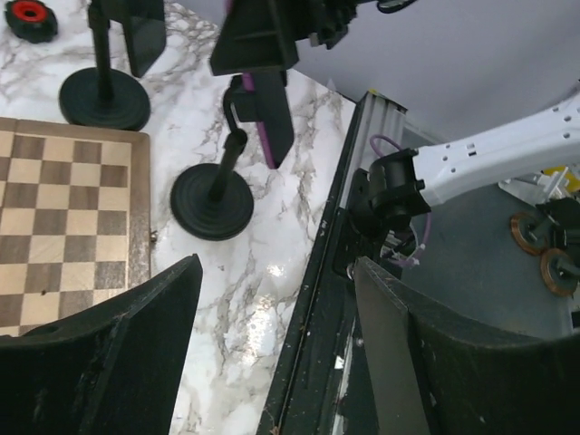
Prompt: depth from camera for the spot at pixel column 144, row 78
Reply in plain English.
Response: Approximately 0.529 meters.

Prompt: quick check: the spot at pixel column 401, row 21 or the spot at pixel column 265, row 90 closer to cam? Reply in plain English.
Response: That would be the spot at pixel column 265, row 90.

Prompt: So how far away from us is the spot at pixel column 79, row 93 in this picture? Reply in plain English.
Response: About 0.461 meters.

